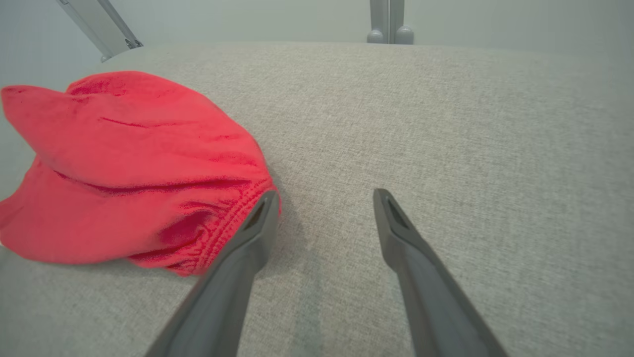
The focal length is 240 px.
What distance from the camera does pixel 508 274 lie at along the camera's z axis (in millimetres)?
119

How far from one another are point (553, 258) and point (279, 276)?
0.472 ft

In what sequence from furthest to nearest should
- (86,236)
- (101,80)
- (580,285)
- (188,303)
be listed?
(101,80) > (86,236) > (580,285) > (188,303)

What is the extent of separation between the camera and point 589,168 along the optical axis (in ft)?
0.463

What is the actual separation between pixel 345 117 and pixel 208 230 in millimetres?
138

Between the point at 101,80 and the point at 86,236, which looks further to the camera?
the point at 101,80

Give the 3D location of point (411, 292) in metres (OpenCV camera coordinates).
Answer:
(0.027, 0.033, 0.070)

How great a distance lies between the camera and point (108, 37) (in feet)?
2.930

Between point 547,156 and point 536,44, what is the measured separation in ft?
1.585

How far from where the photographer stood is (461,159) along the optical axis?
16.1 cm

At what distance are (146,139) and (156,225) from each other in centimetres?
6.2

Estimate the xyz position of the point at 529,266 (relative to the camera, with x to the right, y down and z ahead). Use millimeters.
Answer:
(107, 44, 119)

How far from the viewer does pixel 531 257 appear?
121 mm

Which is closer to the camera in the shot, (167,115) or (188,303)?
(188,303)

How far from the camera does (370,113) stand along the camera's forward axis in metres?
0.204

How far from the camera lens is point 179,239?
12.9 cm

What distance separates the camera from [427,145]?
173 millimetres
